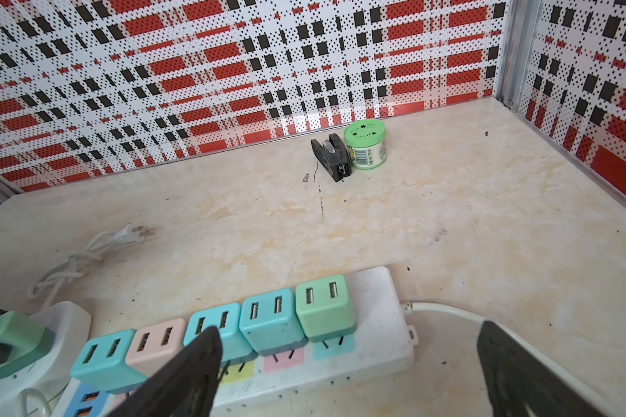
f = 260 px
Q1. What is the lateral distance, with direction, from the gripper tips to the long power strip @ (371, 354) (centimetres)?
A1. Estimate: 2 cm to the right.

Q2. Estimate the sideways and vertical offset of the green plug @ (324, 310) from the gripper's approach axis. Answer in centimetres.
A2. Shift 1 cm to the left and 7 cm down.

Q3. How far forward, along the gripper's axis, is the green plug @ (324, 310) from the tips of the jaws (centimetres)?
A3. Around 7 cm forward.

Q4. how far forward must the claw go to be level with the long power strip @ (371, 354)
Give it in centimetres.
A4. That'd be 6 cm.

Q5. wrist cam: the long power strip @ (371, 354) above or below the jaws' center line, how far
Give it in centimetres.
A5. Nudge it 11 cm down.

